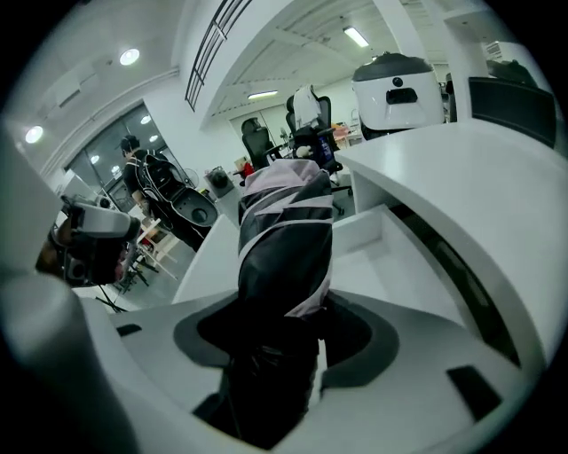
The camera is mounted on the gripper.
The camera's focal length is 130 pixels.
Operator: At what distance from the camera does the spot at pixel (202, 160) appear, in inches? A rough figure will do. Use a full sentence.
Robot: The camera sees the spot at pixel (202, 160) at a depth of 144 in.
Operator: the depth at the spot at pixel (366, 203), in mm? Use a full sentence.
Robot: The spot at pixel (366, 203) sits 229 mm from the camera.
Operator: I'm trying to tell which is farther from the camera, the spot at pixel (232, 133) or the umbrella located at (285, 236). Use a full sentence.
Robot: Of the spot at pixel (232, 133) and the umbrella located at (285, 236), the one with the larger depth is the spot at pixel (232, 133).
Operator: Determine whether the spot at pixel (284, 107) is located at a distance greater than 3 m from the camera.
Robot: yep
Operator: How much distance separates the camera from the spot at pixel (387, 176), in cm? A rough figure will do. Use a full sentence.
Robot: The spot at pixel (387, 176) is at a depth of 9 cm.
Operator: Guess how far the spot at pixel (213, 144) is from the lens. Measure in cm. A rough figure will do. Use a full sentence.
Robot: From where the picture was taken, the spot at pixel (213, 144) is about 369 cm away.
